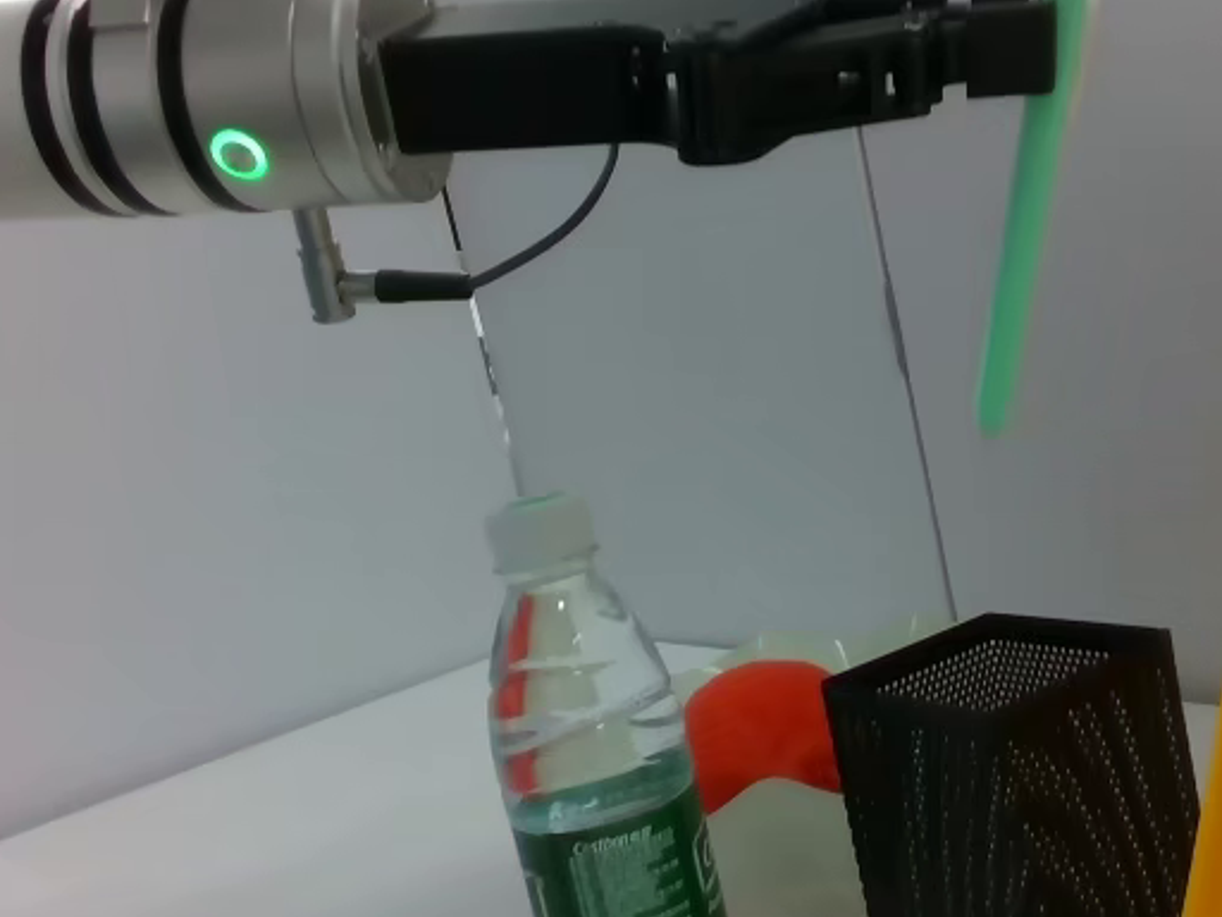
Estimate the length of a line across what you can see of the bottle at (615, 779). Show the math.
True size: about 5.7 cm
Endpoints: (507, 804), (691, 763)
Size in pixels = sqrt((691 - 507)^2 + (804 - 763)^2) = 189 px
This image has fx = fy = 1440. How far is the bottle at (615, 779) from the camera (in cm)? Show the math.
Distance from the camera = focal length * true size / size in pixels = 1440 * 5.7 / 189 = 43.4 cm
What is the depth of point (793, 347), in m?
0.81
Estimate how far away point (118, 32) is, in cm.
38.0
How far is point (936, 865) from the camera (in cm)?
40.2
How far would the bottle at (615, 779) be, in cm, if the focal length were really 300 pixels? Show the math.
Distance from the camera = focal length * true size / size in pixels = 300 * 5.7 / 189 = 9.0 cm
